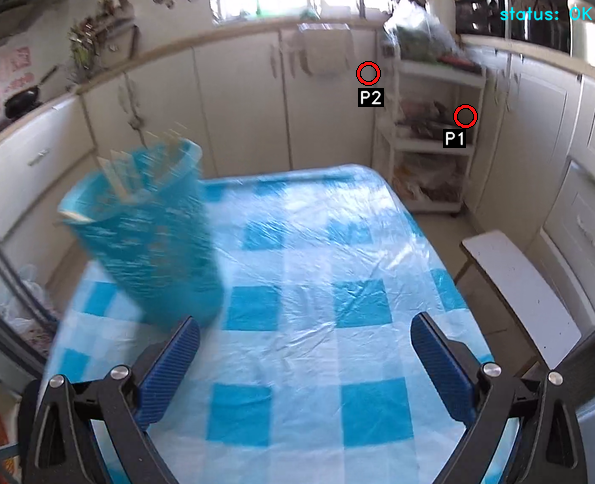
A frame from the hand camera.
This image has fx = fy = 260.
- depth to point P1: 0.781 meters
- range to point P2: 0.840 meters
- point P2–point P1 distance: 0.423 meters
